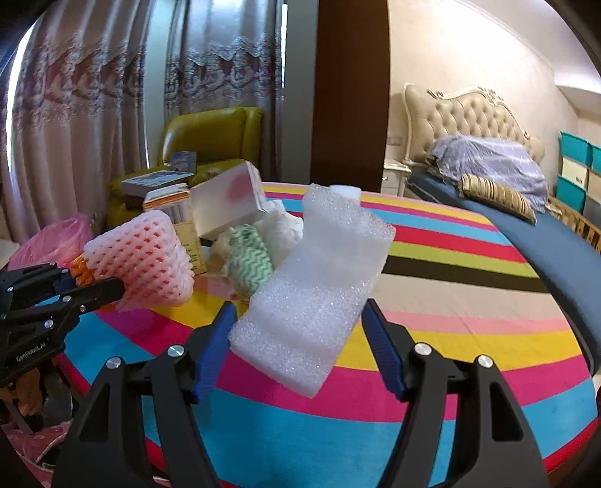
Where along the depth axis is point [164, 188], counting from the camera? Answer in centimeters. ~22.6 cm
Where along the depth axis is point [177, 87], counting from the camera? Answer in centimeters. ~148.8 cm
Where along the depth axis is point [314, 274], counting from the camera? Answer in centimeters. ~11.6 cm
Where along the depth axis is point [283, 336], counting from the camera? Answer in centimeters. ~10.1 cm
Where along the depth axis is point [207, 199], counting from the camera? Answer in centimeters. ~26.0 cm
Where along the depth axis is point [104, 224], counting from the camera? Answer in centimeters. ~116.2 cm
